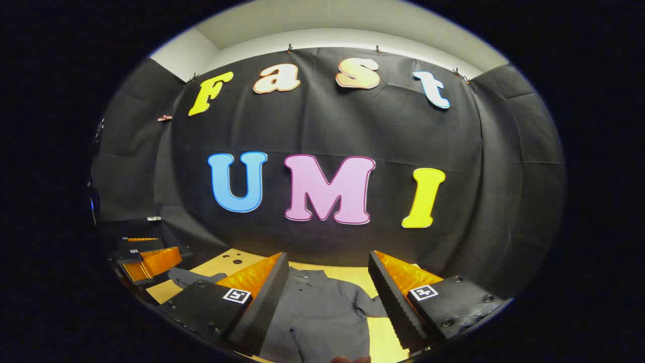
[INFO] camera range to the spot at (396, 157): 59.3 centimeters
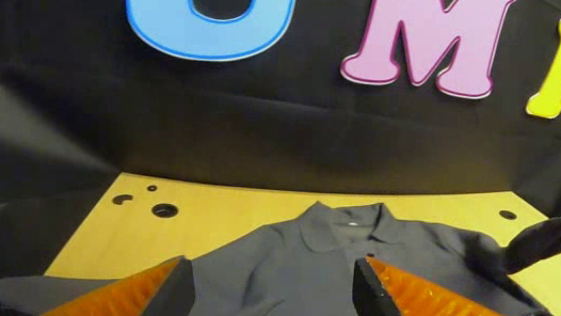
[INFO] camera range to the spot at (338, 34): 56.8 centimeters
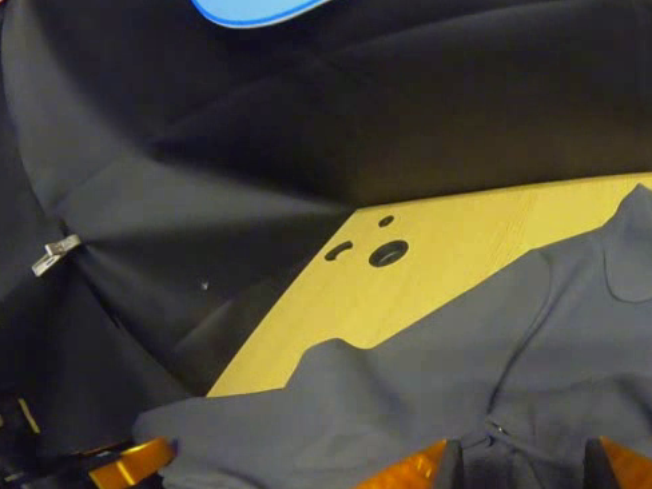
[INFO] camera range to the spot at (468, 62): 37.8 centimeters
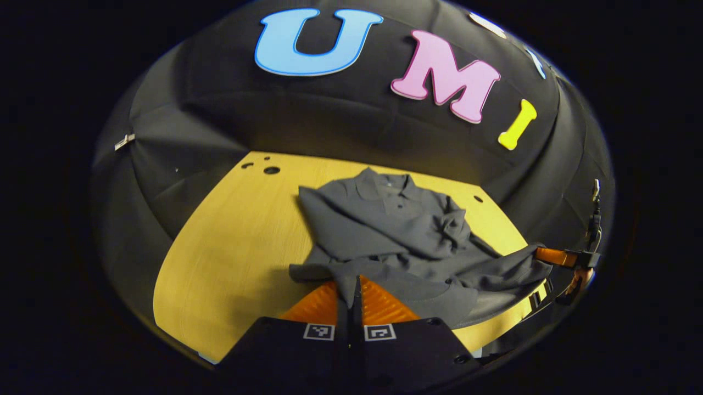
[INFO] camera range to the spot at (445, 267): 31.0 centimeters
